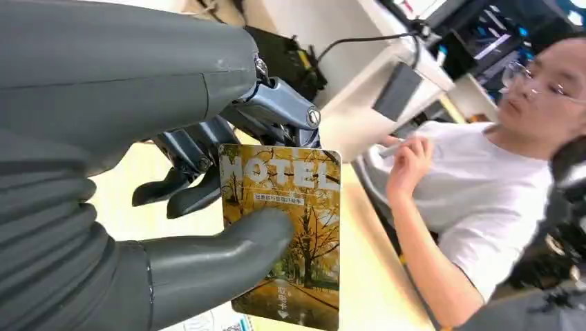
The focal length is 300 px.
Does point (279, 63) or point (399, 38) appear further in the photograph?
point (279, 63)

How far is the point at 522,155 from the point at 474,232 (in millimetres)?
200

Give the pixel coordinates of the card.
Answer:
[318,238]

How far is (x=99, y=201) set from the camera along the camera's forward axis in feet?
0.795

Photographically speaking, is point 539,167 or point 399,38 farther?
point 539,167

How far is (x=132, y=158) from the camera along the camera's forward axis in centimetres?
28.5

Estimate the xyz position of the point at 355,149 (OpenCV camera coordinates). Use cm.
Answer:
(11.1, -3.3, 56.9)

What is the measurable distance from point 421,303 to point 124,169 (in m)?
0.484

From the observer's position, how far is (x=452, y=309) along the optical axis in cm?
43.6

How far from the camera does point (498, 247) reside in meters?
0.477

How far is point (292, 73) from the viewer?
0.548 meters

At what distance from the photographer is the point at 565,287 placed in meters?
1.525

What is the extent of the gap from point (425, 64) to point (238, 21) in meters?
0.443

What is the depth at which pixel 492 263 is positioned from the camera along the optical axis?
0.466 metres

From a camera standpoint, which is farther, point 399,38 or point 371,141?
point 371,141

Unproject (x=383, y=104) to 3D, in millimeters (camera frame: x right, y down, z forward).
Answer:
(106, -78, 367)

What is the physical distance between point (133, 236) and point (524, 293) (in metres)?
2.113

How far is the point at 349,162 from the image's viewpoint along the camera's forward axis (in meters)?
0.609
